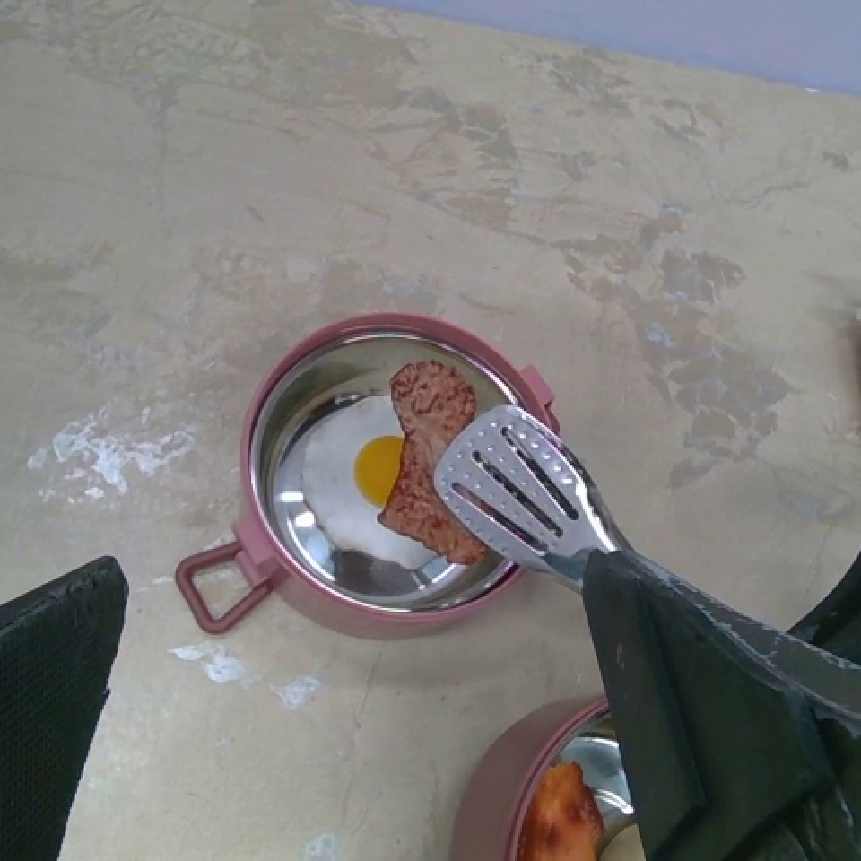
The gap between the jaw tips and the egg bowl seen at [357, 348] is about 0.24 m.
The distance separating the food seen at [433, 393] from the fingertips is 0.16 m.
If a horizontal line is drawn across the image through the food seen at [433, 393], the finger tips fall below it.
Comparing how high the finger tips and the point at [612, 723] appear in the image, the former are higher.
